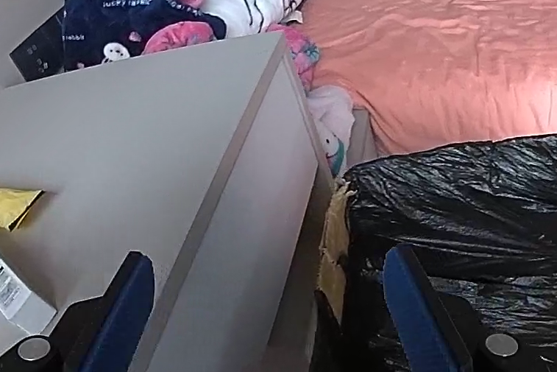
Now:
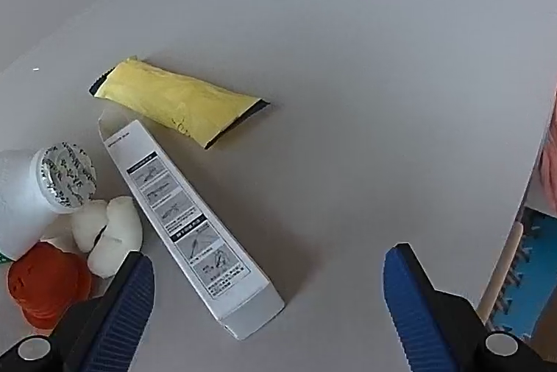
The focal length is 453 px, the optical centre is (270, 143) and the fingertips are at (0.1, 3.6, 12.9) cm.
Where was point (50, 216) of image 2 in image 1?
out of view
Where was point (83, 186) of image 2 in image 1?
out of view
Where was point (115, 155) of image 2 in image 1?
out of view
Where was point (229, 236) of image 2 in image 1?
[14, 274]
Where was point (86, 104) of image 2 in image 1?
out of view
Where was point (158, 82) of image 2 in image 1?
out of view
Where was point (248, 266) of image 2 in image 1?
[21, 286]
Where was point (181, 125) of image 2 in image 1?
out of view
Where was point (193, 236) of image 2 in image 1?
out of view
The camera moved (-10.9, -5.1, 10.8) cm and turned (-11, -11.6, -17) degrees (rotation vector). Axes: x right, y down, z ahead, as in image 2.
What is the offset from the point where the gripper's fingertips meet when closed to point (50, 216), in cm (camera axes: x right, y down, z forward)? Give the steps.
Match in image 1: out of view, so can't triangulate
Depth by eye ≈ 18.8 cm
Right of the camera ≈ -10.1 cm
Down from the camera ≈ 3.3 cm
From the fingertips = (right, down, depth) - fingertips = (-10.1, 3.3, 18.8) - (0.1, 3.6, 12.9) = (-10.2, -0.3, 5.9) cm
Between the fingers? no
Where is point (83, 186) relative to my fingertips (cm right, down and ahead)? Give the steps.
Match in image 1: out of view, so can't triangulate
Depth by eye ≈ 19.2 cm
Right of the camera ≈ -8.5 cm
Down from the camera ≈ 1.9 cm
From the fingertips = (right, down, depth) - fingertips = (-8.5, 1.9, 19.2) - (0.1, 3.6, 12.9) = (-8.6, -1.7, 6.3) cm
Between the fingers? no
